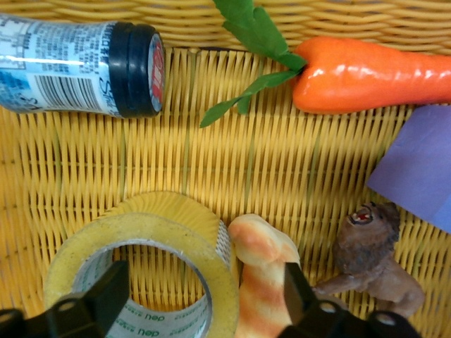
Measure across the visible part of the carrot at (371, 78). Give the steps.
Real span ~ 3.4 cm
Edges: (371, 107), (373, 43)
Span in the image = sqrt((373 - 371)**2 + (107 - 43)**2) = 64 px
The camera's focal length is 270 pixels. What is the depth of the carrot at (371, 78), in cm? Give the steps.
Distance = focal length * real span / span in the image = 270 * 3.4 / 64 = 14.3 cm
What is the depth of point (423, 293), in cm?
18.4
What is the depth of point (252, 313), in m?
0.181
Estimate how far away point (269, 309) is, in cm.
17.7
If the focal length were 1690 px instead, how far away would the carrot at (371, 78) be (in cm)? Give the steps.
Distance = focal length * real span / span in the image = 1690 * 3.4 / 64 = 89.8 cm
